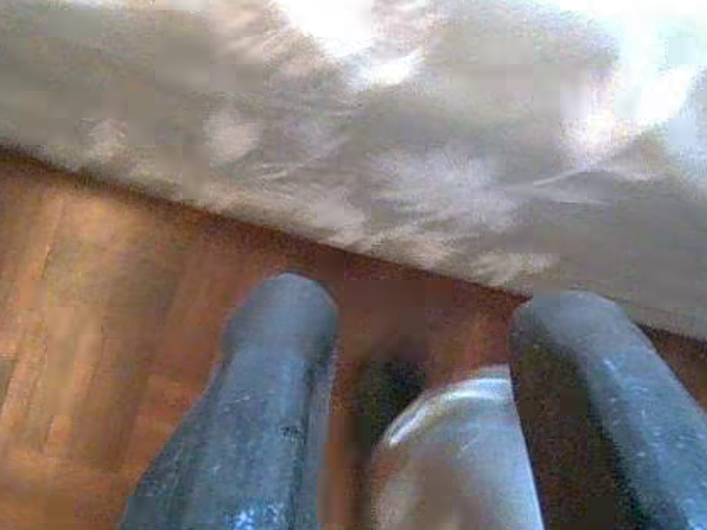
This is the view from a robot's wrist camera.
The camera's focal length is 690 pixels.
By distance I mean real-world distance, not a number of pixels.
How far do you reckon the spot at (179, 471) is from the spot at (81, 228)?
Answer:
0.674 m
Which of these is closer to the viewer: the spot at (669, 12) or the spot at (112, 377)?
Answer:
the spot at (669, 12)
please estimate depth for the spot at (265, 395)
Answer:
0.069 m
Checking: how far is the spot at (179, 471) from my camera right now?
Answer:
0.062 m
what depth is the spot at (81, 228) at
Answer:
0.683 m
